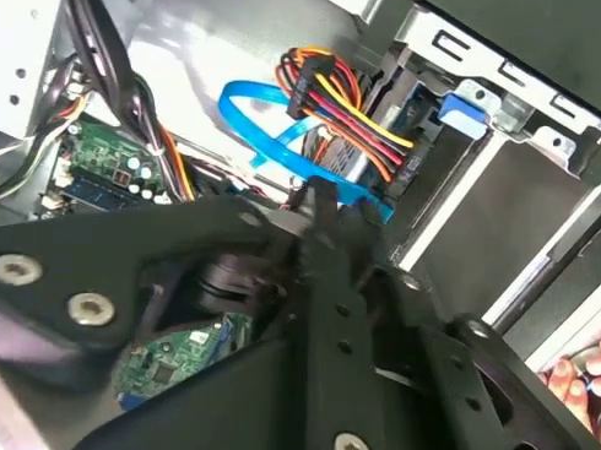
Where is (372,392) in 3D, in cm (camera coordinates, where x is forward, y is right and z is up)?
(7.3, 1.1, -2.5)

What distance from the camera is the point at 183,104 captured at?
33.1 cm

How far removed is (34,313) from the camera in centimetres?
6.3

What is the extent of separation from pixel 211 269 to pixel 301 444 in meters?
0.050

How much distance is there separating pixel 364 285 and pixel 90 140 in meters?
0.262

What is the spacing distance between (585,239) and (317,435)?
0.162 m

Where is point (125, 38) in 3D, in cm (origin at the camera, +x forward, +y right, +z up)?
(25.3, -9.0, 9.6)

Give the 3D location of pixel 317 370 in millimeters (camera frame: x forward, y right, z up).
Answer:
(72, 2, -22)

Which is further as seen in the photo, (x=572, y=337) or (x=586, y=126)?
(x=572, y=337)

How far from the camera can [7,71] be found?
0.163m

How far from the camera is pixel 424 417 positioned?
8.2cm

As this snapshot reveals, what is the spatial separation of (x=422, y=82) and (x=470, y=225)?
13.1 cm

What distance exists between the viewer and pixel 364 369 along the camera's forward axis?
0.253ft

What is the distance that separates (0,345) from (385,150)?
5.67 inches

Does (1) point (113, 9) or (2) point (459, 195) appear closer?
(2) point (459, 195)

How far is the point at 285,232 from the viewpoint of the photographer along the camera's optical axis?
0.116 meters

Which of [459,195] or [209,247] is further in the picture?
[459,195]

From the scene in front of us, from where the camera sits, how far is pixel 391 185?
7.15 inches

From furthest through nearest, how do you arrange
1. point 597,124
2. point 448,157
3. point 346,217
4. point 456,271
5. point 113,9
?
1. point 456,271
2. point 113,9
3. point 448,157
4. point 597,124
5. point 346,217

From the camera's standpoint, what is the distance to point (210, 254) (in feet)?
0.322

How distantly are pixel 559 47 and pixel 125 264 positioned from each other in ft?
0.469

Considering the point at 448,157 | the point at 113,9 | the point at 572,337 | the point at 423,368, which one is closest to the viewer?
the point at 423,368

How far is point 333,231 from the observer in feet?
0.407
